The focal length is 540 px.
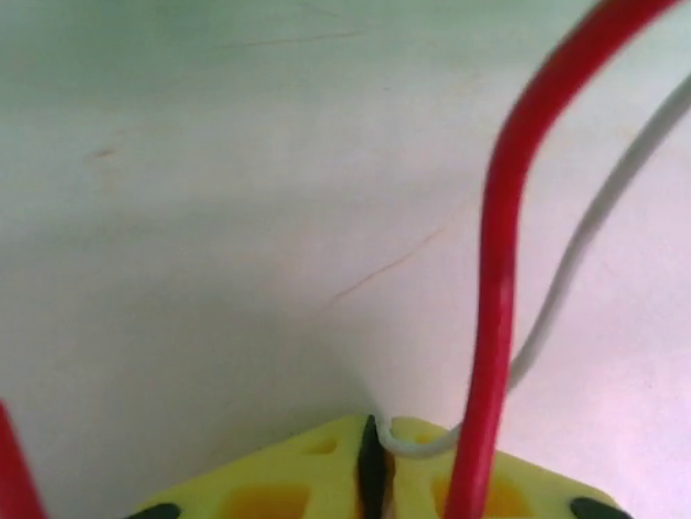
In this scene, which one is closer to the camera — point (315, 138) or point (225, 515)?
point (225, 515)

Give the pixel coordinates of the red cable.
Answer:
(502, 262)

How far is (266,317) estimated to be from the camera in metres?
0.09

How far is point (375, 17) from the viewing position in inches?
3.86

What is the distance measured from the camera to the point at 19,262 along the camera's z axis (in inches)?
3.12

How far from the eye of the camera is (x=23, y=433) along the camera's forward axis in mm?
78

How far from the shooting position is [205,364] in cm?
8.5

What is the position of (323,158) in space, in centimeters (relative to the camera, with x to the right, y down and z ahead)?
(-0.4, -1.8, 9.3)

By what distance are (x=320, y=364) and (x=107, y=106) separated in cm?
5.3

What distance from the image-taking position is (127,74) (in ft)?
0.28

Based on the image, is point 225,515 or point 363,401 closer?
point 225,515

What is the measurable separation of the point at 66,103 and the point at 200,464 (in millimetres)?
59

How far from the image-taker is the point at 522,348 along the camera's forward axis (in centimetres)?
9.6

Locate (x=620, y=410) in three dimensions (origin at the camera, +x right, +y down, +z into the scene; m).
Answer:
(0.054, 0.030, 0.104)

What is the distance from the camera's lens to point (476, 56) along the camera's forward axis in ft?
0.34

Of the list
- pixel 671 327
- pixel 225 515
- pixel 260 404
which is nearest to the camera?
pixel 225 515

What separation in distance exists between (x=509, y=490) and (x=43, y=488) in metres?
0.06

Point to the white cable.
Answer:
[610,192]
